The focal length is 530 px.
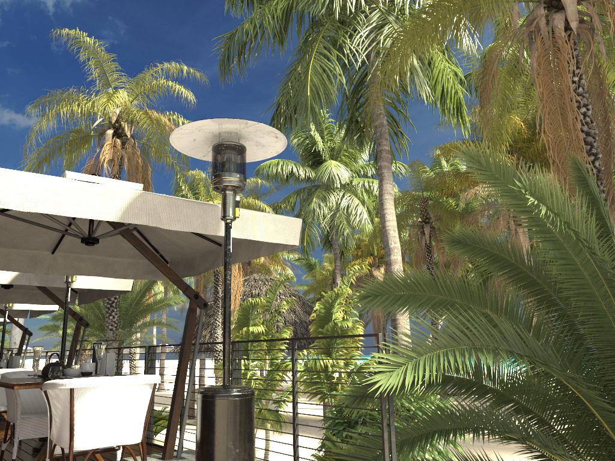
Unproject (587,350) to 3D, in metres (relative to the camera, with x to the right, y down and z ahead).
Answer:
(2.36, 1.09, 4.48)

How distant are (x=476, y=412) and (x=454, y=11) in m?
5.59

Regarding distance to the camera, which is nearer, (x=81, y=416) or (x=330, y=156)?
(x=81, y=416)

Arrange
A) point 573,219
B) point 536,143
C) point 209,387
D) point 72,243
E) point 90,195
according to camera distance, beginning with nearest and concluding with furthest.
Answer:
point 209,387
point 90,195
point 573,219
point 72,243
point 536,143

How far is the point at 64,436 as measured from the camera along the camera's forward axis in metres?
2.94

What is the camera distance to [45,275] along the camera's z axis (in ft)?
19.6

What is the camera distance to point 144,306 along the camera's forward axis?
17.5 m

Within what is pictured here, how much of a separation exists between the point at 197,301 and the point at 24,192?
205 centimetres

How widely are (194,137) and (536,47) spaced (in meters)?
5.17

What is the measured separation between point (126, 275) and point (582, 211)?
4260mm

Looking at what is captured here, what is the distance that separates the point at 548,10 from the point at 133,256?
627 centimetres

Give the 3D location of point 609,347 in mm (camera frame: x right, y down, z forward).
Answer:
(2306, 969, 4061)

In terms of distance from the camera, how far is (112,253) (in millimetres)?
5385

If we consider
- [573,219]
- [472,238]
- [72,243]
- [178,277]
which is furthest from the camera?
[472,238]

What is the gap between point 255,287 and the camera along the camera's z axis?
2290cm

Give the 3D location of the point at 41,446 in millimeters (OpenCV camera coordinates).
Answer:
(-2531, 2148, 5059)

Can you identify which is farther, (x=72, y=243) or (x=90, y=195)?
(x=72, y=243)

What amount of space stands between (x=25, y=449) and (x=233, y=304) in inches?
615

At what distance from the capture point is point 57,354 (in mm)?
3842

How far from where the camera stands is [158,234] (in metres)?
5.08

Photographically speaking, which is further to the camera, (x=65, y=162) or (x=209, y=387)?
(x=65, y=162)

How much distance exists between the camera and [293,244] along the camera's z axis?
3.94 m

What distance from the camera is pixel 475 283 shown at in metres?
4.46
